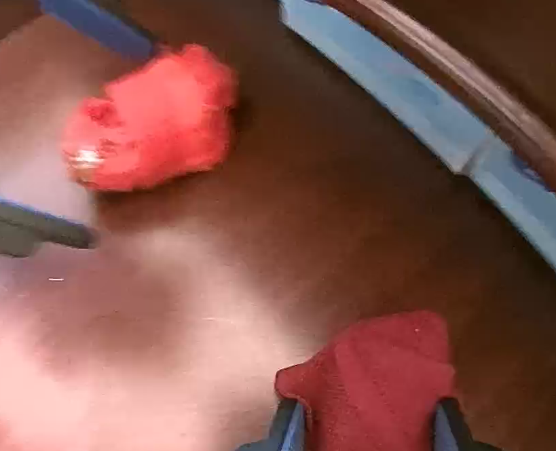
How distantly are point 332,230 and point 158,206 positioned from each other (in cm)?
7.1

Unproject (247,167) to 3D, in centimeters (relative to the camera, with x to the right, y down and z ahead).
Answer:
(-1.3, -2.4, 17.6)

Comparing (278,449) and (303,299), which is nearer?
(278,449)

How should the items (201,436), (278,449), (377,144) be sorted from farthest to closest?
1. (377,144)
2. (201,436)
3. (278,449)

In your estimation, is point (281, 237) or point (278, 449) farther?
point (281, 237)

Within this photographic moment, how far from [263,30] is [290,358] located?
0.17m

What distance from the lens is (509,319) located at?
14.8cm

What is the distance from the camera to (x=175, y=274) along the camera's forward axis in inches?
6.07

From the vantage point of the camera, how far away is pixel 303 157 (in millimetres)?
179

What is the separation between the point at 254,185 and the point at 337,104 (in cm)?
5.8

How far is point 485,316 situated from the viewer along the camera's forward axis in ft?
0.49

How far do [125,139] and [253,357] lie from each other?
9.1cm

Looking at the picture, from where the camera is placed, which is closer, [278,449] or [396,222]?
[278,449]

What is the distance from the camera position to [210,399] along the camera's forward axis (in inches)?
5.29

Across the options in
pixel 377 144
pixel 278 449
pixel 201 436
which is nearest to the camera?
pixel 278 449

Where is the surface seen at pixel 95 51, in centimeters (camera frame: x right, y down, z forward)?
(-10.5, -10.0, 20.7)

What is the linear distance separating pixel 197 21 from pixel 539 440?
0.875 ft

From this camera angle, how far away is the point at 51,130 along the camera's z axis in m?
0.18

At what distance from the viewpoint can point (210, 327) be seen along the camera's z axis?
0.476 ft

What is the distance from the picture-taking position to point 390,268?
15.8cm

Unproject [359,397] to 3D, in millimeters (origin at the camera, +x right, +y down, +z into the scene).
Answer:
(18, 40, 91)

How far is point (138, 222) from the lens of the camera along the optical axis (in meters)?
0.16

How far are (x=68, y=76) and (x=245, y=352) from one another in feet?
0.57
